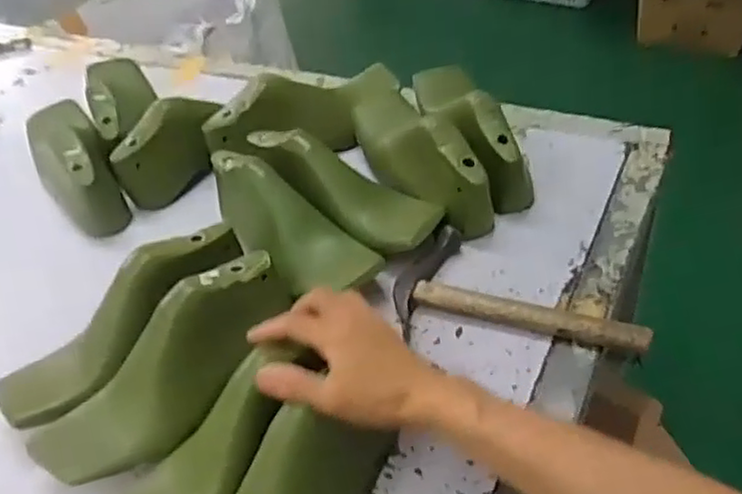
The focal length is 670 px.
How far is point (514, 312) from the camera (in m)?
0.597
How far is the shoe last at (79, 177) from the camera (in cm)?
76.4
